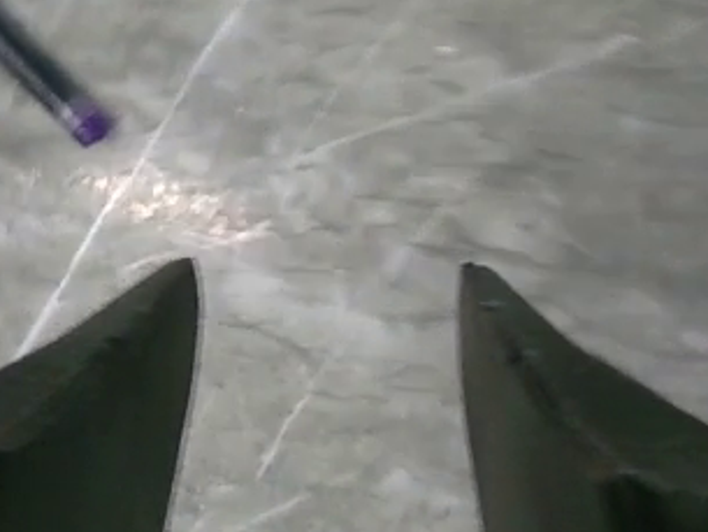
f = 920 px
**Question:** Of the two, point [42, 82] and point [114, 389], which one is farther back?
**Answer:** It's point [42, 82].

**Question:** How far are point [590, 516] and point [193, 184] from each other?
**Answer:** Roughly 8 inches.

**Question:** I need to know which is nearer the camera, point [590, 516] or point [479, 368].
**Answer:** Point [590, 516] is the nearer one.

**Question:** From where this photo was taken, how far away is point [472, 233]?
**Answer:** The depth is 10 inches.

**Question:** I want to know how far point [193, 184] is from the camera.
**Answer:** Looks like 10 inches.

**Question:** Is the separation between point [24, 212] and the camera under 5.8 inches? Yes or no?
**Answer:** no

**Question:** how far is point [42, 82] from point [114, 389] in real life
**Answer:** About 7 inches apart.

